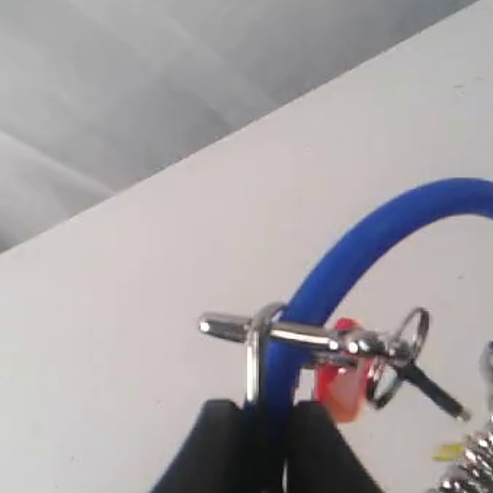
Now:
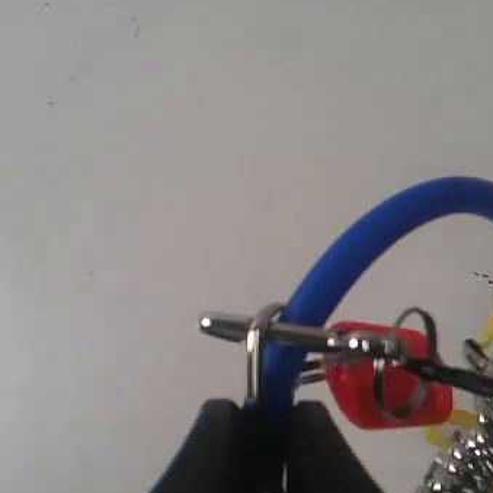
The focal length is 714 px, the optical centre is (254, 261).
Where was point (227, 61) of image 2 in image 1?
hidden
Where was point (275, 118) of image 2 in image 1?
hidden
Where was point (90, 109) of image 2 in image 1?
out of view
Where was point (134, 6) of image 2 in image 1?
hidden
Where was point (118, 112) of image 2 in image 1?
out of view
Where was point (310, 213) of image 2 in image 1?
out of view
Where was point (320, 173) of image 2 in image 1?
out of view
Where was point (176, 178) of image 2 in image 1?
out of view
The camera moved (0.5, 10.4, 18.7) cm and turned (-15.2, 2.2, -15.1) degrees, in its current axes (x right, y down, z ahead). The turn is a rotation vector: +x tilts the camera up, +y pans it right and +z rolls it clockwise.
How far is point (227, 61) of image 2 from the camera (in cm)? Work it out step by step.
In image 1: hidden, so can't triangulate
Estimated depth ≈ 39.8 cm
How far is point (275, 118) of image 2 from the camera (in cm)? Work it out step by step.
In image 1: hidden, so can't triangulate
Estimated depth ≈ 37.2 cm
